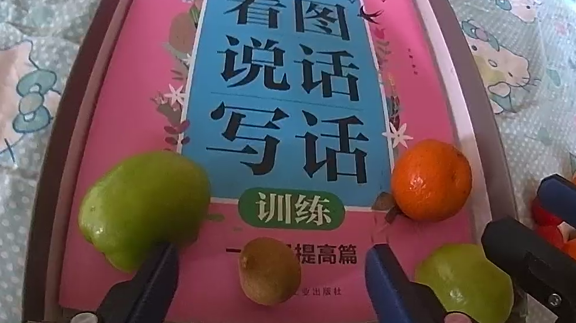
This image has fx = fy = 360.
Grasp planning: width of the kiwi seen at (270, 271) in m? 0.024 metres
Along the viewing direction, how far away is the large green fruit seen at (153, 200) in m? 0.124 metres
